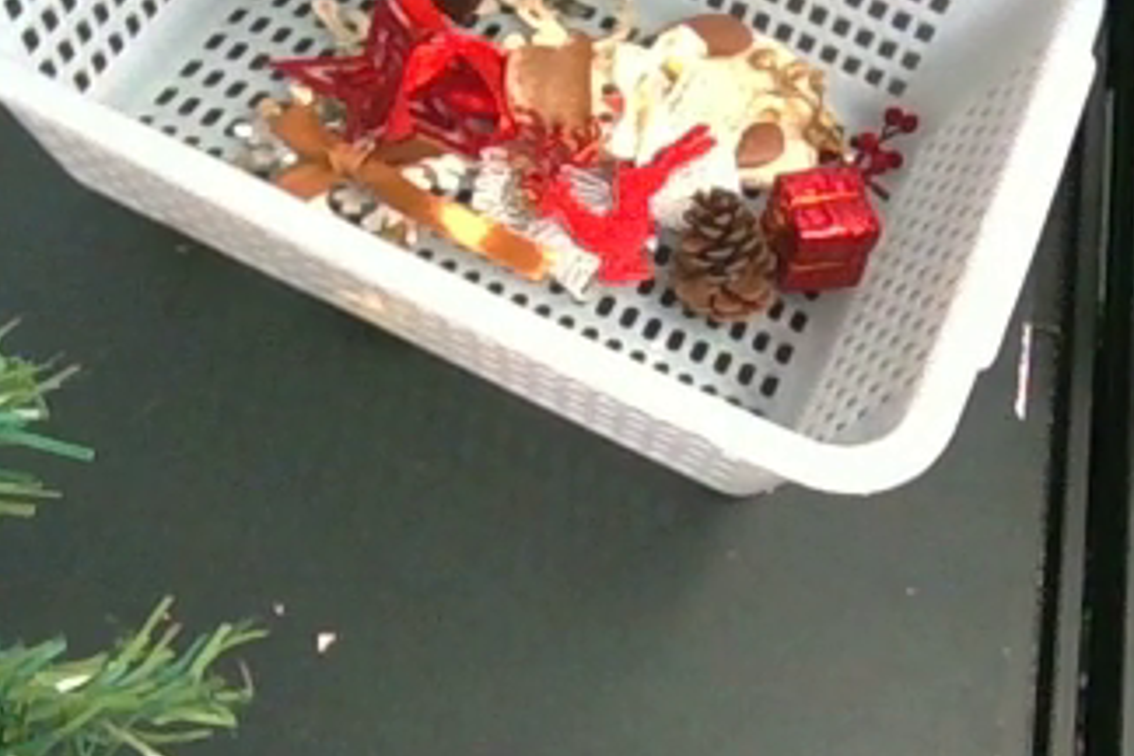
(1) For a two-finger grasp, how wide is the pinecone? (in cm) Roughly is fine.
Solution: 3 cm
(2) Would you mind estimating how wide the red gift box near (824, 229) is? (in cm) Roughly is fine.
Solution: 4 cm
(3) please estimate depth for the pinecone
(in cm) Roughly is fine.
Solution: 50 cm
